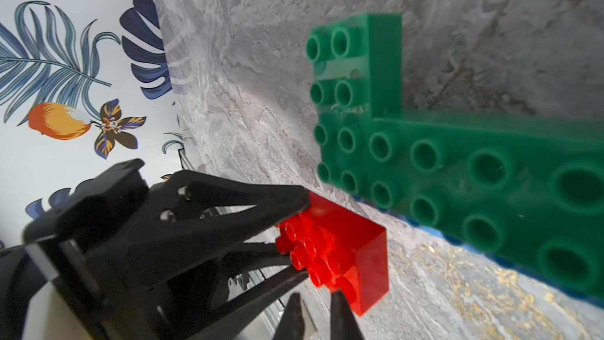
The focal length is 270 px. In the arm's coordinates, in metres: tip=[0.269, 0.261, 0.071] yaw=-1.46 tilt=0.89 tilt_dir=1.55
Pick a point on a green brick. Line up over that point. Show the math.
Green brick: pixel (490, 156)
Where the gripper would land: (358, 281)
Gap right in the picture ~ 0.034 m
Gap up in the picture ~ 0.059 m
Picture right, in the arm's axes = (cos(yaw), sin(yaw)) = (cos(-1.46), sin(-1.46)) = (0.111, -0.994)
Picture up, in the arm's axes = (-sin(yaw), cos(yaw)) = (0.994, 0.111)
Move = gap right * picture right + gap up * picture up = 0.034 * (0.111, -0.994) + 0.059 * (0.994, 0.111) = (0.062, -0.027) m
Goal = tip + move = (0.269, 0.261) + (0.062, -0.027) = (0.331, 0.234) m
Distance to move = sqrt(0.062**2 + (-0.027)**2) = 0.068 m
Lined up before the move (within 0.02 m)? 0.068 >= 0.02, so no
